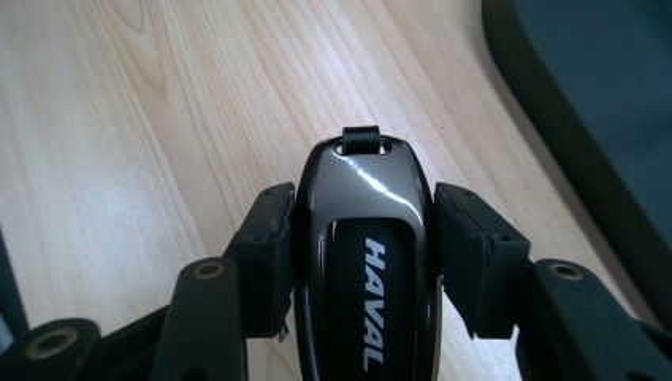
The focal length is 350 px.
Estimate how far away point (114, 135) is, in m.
0.179
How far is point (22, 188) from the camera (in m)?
0.174
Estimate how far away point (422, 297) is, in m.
0.085
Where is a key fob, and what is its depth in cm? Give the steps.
Position in the image: (366, 292)
Edge pixels: (297, 254), (436, 254)
Size in the image = 436 - 297 = 139 px
Physical size ~ 3.6 cm
Depth = focal length * physical size / size in the image = 350 * 3.6 / 139 = 9.1 cm
